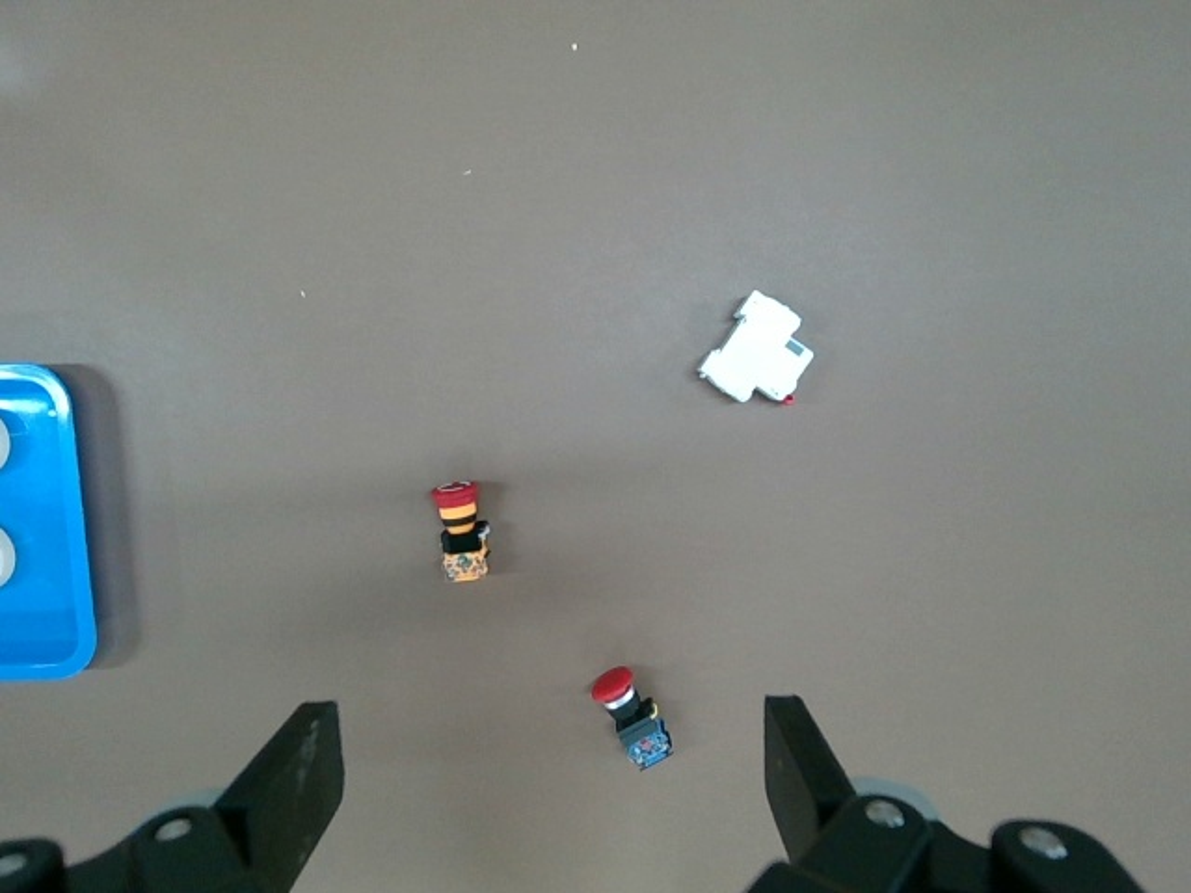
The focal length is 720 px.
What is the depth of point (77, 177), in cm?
58.4
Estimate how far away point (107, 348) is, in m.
0.598
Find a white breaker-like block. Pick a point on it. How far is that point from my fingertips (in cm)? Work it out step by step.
Where the fingertips would meet: at (552, 711), depth ≈ 16.4 cm
White breaker-like block: at (758, 358), depth ≈ 54.8 cm
Ahead = object depth - fingertip depth = 54.8 - 16.4 = 38.4 cm
Right of the fingertips ≈ 13.1 cm
Down from the fingertips ≈ -12.9 cm
Distance = sqrt(ahead^2 + right^2 + down^2) = sqrt(38.4^2 + 13.1^2 + (-12.9)^2) = 42.6 cm
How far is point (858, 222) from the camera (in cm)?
56.7
